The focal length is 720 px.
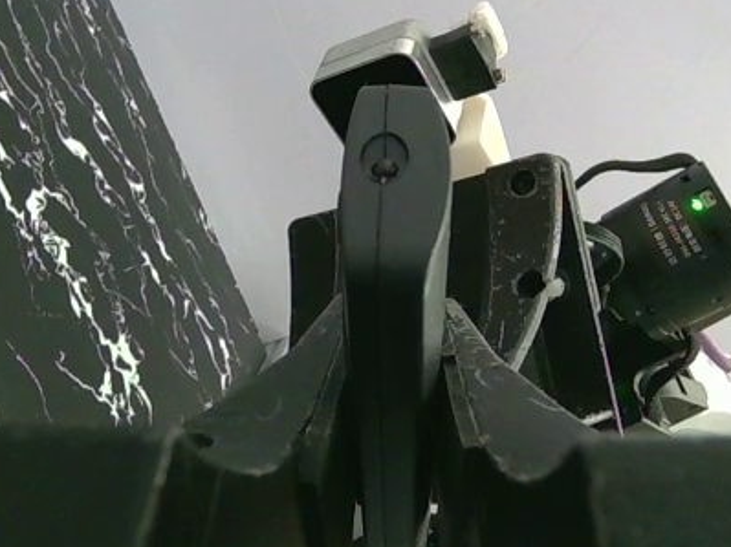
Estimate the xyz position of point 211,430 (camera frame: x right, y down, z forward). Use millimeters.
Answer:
(-17, 17, 82)

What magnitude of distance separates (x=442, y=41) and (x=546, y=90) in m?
0.519

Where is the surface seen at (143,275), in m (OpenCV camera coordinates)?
(-0.169, 0.001, 0.556)

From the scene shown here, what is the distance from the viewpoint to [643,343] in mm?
300

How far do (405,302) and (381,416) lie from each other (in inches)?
0.74

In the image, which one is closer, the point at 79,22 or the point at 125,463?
the point at 125,463

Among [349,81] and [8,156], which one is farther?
[8,156]

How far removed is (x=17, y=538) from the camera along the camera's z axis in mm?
33

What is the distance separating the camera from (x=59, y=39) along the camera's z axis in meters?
0.542

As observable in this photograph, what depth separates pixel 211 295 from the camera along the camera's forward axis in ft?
2.183

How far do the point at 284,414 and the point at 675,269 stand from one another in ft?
0.715

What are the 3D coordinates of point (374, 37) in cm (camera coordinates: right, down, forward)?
(0.3, -8.2, 24.4)

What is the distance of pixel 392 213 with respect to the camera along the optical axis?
80mm

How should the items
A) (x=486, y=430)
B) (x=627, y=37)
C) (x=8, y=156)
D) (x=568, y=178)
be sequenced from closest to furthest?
(x=486, y=430), (x=568, y=178), (x=8, y=156), (x=627, y=37)

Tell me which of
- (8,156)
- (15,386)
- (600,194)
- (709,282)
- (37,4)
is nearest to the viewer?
(709,282)

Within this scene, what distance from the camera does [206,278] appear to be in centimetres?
66.4

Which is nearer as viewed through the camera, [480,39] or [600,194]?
[480,39]

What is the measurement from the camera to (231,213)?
2.517ft

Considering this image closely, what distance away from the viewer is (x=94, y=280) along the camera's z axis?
1.598ft

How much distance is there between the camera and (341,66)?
238mm

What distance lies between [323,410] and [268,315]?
2.390 feet

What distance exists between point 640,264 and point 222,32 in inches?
22.44

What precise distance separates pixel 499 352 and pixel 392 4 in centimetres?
59.3
